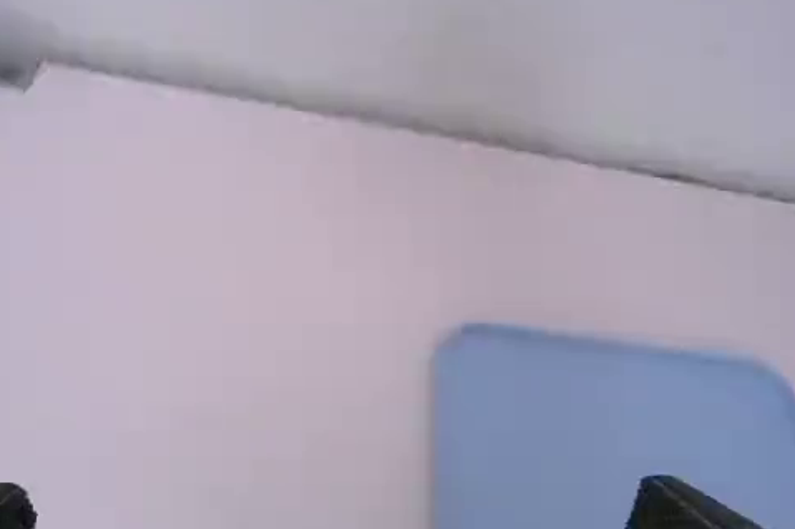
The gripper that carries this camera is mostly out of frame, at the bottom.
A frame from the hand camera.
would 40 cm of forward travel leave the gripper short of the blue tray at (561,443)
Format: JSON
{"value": false}
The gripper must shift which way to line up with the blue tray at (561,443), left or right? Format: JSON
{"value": "right"}
